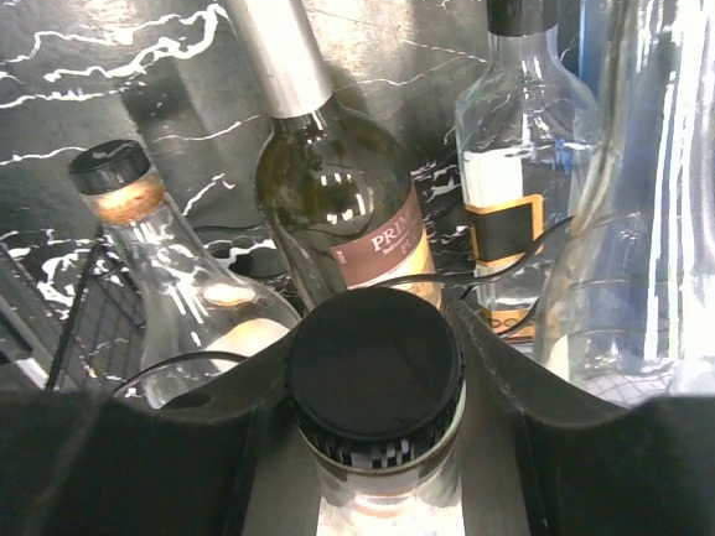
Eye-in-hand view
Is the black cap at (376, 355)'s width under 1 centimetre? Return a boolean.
false
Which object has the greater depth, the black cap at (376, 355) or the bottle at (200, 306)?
the bottle
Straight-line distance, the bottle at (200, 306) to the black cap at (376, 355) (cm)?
17.7 centimetres
